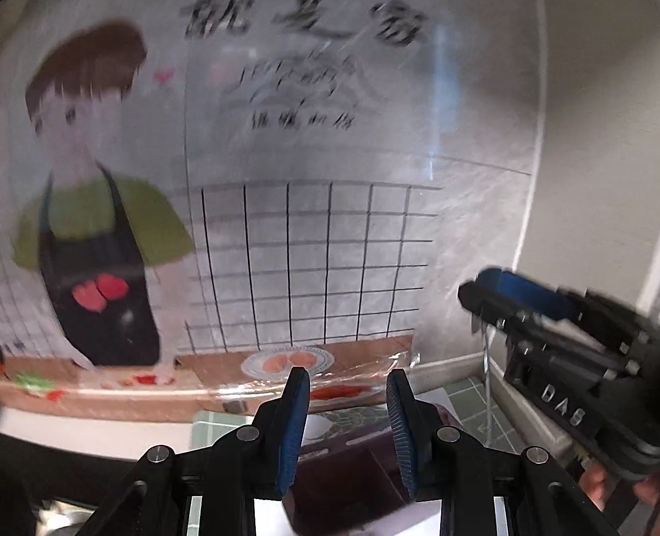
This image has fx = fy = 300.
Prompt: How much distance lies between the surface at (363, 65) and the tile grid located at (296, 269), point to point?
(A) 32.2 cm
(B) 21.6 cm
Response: B

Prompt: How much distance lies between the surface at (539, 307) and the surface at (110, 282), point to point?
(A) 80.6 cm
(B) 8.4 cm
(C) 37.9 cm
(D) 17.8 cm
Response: C

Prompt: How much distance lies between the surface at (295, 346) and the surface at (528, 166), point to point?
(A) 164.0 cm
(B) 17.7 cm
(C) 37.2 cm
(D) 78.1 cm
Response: C

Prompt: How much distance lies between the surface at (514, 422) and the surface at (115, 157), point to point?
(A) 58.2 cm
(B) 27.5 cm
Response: A

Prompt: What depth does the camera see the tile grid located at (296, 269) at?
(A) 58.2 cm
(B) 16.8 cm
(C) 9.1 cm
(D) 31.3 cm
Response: D

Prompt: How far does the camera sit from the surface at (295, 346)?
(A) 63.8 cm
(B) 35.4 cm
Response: B

